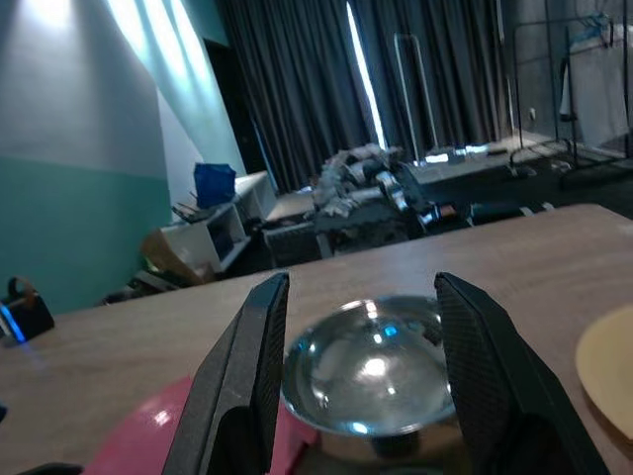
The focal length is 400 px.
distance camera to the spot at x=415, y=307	33.7 cm
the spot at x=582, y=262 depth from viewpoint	47.1 cm
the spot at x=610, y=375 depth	30.3 cm
